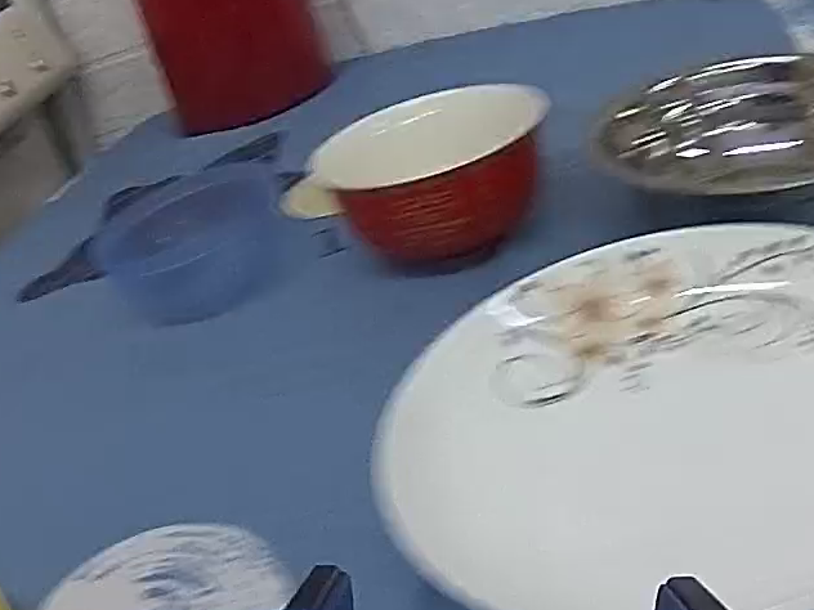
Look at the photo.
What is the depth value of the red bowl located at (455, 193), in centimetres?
37.9 centimetres

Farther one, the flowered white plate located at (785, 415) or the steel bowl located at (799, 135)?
the steel bowl

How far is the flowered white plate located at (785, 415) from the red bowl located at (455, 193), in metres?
0.165 metres

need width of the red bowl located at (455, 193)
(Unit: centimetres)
8.3 centimetres

